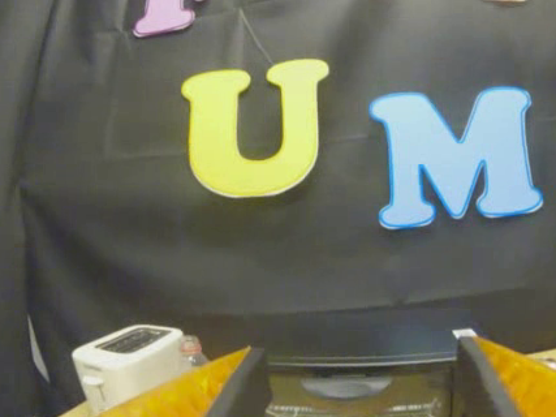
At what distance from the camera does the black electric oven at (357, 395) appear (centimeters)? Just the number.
49.8
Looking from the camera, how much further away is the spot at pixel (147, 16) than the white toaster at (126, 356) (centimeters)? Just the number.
38.1
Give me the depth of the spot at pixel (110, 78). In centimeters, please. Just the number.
98.0
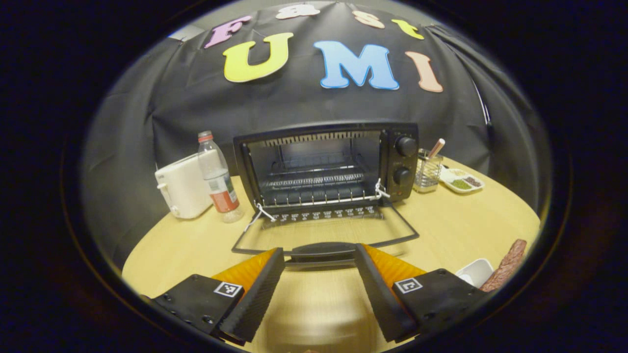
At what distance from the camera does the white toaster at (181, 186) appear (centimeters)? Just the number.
30.1
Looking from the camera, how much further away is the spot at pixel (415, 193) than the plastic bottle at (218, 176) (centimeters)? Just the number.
6.3
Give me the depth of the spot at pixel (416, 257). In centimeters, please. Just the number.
18.1
